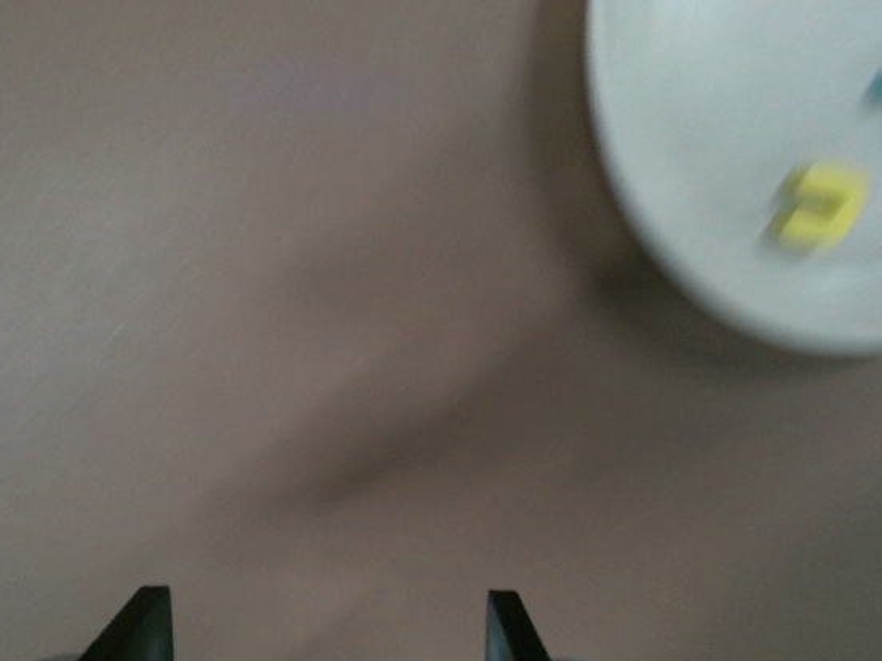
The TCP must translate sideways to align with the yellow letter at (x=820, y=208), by sixteen centimetres to the right.
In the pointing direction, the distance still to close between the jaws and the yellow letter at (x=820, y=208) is five centimetres.
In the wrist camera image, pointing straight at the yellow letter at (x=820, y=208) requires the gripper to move up.
